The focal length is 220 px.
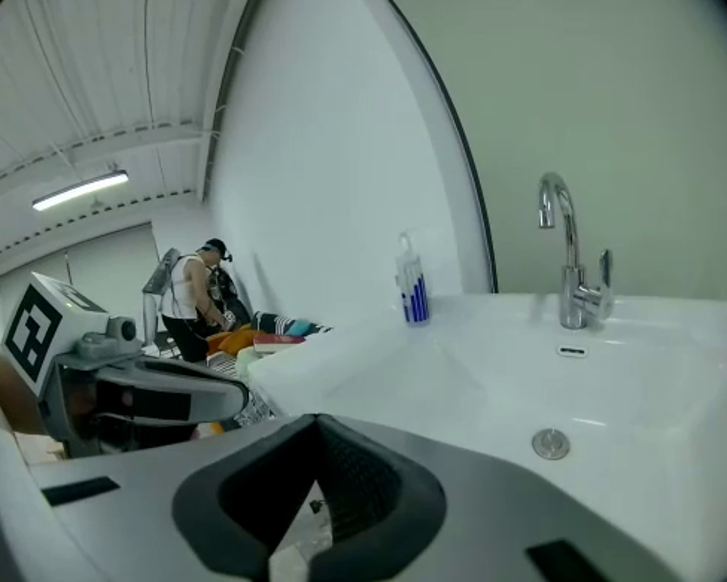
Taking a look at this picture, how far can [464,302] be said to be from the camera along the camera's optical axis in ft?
1.888

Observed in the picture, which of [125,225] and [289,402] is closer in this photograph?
[289,402]

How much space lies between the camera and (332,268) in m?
0.992

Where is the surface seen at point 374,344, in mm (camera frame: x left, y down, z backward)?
(-26, 118, -491)

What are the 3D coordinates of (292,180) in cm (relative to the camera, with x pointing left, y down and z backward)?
(33.9, -56.3, -104.4)

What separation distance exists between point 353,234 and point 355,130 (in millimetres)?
366

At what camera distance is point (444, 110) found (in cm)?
60.3

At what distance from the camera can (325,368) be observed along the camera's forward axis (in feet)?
1.344

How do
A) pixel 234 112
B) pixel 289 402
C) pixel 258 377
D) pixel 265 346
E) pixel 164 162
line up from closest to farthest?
pixel 289 402, pixel 258 377, pixel 265 346, pixel 234 112, pixel 164 162

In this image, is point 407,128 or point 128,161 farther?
point 128,161

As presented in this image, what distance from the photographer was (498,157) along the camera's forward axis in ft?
1.897

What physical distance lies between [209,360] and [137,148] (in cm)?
234.4

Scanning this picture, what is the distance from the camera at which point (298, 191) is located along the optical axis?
103.1 cm

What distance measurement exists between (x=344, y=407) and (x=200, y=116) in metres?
3.034

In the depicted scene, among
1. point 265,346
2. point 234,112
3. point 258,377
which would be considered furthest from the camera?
point 234,112

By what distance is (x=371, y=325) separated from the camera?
619 mm

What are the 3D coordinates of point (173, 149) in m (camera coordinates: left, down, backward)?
(2.251, -1.841, -1.952)

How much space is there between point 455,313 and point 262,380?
1.545 ft

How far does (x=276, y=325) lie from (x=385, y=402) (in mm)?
1560

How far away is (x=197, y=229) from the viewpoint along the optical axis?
329.2 centimetres

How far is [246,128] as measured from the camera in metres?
1.316

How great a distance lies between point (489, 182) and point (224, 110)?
2448 mm

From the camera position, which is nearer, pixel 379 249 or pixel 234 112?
pixel 379 249
